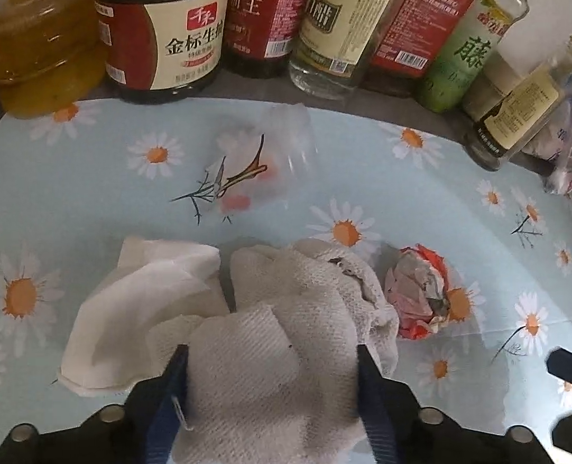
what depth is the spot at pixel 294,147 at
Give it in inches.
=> 7.0 inches
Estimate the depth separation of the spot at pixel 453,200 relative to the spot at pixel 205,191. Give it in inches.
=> 2.1 inches
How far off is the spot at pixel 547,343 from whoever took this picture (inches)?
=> 9.0 inches
